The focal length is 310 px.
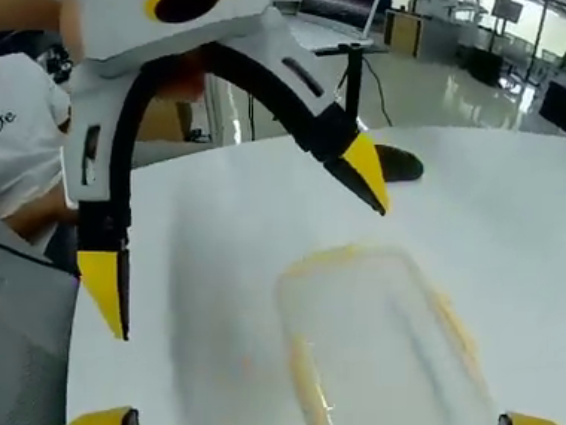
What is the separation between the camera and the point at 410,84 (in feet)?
10.38

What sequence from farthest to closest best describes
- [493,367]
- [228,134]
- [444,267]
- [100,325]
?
[228,134], [444,267], [100,325], [493,367]

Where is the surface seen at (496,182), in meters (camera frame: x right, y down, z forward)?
(0.345, -0.063, 0.428)

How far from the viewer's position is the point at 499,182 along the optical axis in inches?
16.85

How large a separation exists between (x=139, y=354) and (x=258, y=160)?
32.1cm

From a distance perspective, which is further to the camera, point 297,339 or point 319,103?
point 297,339

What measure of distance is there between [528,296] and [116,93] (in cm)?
40.9

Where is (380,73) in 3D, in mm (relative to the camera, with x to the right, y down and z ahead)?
(1114, -1709, 3397)

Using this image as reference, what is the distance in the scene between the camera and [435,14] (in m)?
3.97

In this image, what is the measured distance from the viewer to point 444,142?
52.0 centimetres

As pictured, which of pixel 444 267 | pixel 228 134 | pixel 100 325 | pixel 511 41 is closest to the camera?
pixel 100 325

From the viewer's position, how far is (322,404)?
21.0 centimetres

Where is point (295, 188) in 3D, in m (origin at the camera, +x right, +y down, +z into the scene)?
(0.016, -0.032, 0.416)

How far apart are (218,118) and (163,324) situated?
175.4 cm

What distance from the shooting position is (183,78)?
0.566 ft

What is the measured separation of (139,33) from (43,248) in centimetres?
65.9

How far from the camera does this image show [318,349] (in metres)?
0.25

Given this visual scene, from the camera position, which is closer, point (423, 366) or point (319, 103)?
point (319, 103)

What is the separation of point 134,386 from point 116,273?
0.16 meters

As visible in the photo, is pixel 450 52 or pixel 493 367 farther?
pixel 450 52

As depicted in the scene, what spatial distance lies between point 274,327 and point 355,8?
0.57m

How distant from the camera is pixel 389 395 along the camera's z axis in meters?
0.21

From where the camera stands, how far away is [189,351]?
252 mm
